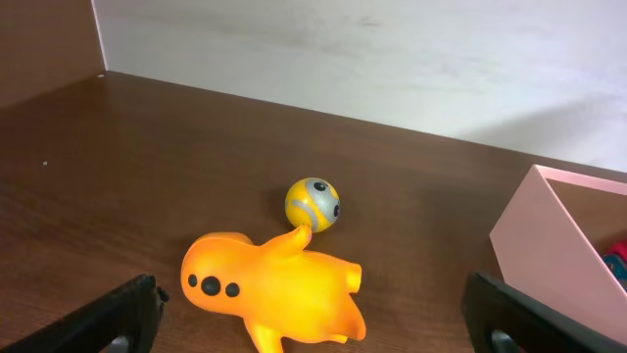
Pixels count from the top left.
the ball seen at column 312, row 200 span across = 5.4 cm
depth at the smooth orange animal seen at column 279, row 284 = 21.5 cm
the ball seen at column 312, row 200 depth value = 30.6 cm
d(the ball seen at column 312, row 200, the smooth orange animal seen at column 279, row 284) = 10.7 cm
